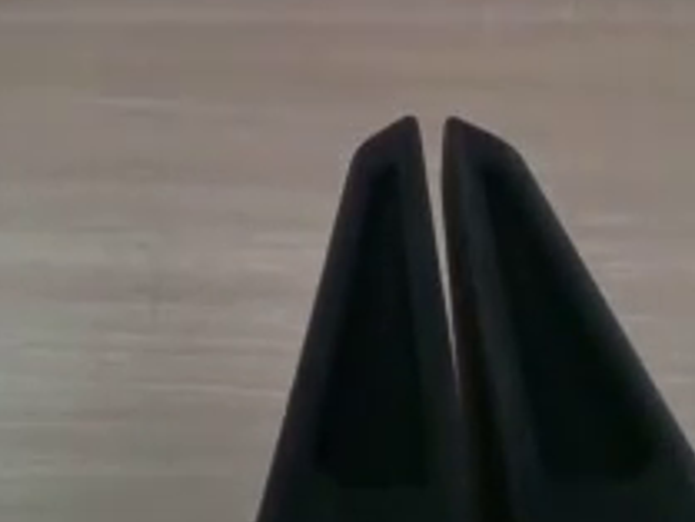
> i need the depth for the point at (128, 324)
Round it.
Close to 18 in.
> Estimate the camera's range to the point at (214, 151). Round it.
The depth is 19 in.
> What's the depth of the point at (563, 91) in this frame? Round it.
Depth: 20 in.
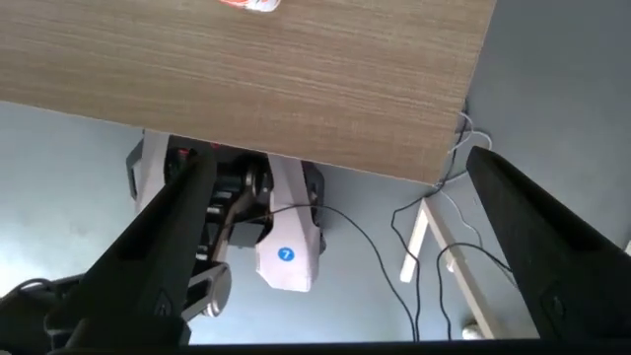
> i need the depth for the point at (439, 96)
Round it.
Close to 12 in.
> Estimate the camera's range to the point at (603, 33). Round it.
The depth is 35 in.
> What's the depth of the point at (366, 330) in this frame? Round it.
Depth: 54 in.
